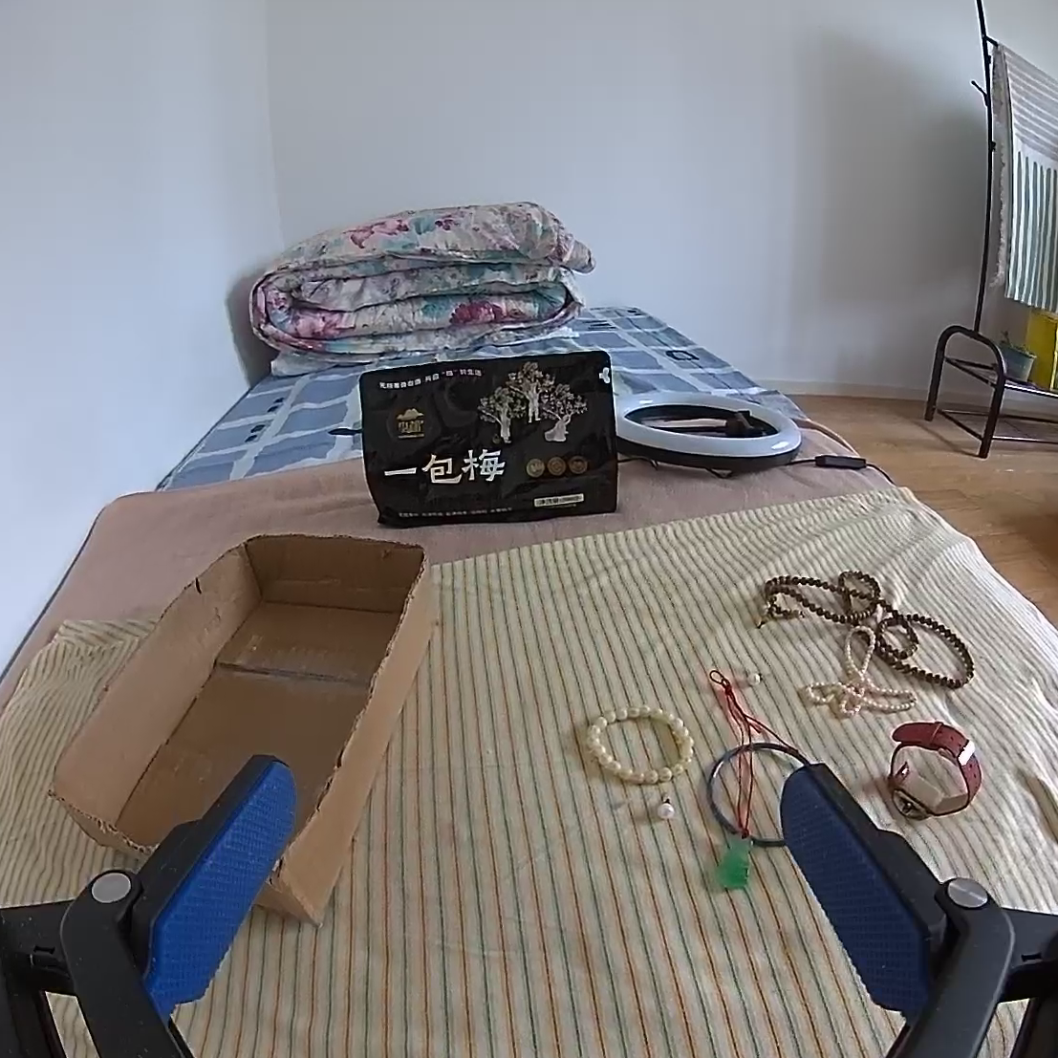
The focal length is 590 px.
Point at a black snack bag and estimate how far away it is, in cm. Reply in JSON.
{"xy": [490, 440], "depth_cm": 53.2}
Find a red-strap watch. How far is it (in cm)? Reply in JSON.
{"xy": [938, 779], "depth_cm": 29.0}
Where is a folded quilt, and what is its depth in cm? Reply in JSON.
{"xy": [417, 282], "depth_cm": 110.9}
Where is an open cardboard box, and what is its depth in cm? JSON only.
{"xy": [340, 607], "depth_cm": 44.5}
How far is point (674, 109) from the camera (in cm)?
125.8
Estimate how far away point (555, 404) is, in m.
0.522
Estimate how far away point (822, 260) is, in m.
1.573
